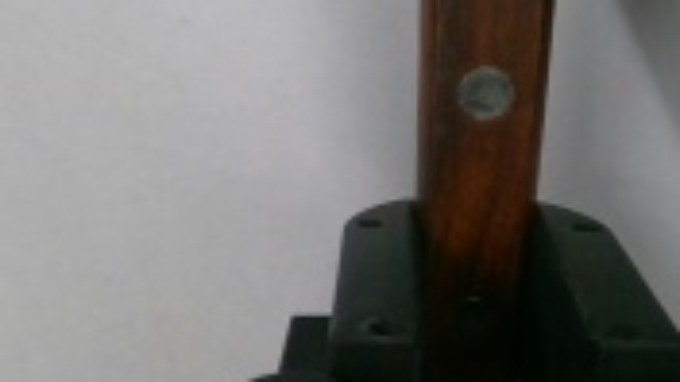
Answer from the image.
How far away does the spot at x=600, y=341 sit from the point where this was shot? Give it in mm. 69 millimetres
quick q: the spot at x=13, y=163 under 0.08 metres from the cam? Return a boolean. false
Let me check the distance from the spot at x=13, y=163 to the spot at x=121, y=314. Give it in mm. 30 millimetres
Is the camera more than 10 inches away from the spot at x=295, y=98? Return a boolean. false
